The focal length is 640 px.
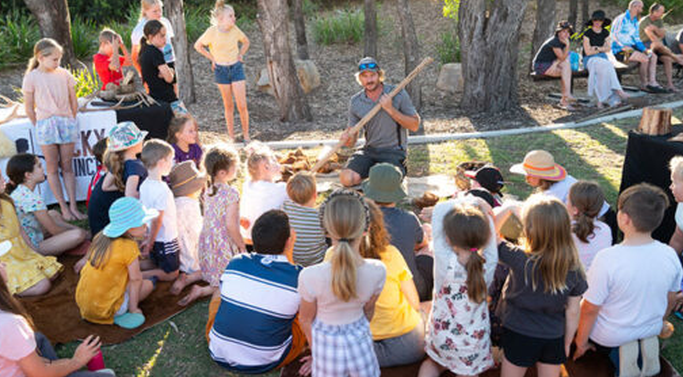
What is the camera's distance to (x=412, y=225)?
152 inches

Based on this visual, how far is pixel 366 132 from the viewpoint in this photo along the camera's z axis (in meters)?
5.98

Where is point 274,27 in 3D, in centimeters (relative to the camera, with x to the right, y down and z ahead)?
(-95, -227, 897)

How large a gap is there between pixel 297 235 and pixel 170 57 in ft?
11.6

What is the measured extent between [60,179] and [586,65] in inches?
301

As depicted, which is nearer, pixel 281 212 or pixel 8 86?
pixel 281 212

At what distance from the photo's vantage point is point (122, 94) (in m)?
6.48

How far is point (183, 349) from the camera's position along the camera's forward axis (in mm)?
4005

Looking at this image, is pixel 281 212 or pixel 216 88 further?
pixel 216 88

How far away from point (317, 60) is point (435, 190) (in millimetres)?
7707

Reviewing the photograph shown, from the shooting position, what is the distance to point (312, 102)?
11393 mm

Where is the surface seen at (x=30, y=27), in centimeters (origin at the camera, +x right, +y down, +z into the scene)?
(-626, -323, 1276)

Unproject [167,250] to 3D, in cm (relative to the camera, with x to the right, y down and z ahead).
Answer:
(-129, 46, 474)

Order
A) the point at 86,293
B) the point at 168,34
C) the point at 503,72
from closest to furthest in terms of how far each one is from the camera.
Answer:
the point at 86,293 → the point at 168,34 → the point at 503,72

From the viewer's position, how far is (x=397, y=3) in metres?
9.73

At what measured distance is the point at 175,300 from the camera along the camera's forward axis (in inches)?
179

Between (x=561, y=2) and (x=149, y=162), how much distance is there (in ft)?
51.4

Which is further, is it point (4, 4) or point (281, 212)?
point (4, 4)

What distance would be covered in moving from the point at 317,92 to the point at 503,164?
219 inches

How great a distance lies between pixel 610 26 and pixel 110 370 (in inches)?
437

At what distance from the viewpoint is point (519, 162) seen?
23.8 ft

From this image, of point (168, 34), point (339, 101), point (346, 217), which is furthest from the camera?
point (339, 101)

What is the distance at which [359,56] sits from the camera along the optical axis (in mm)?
13559
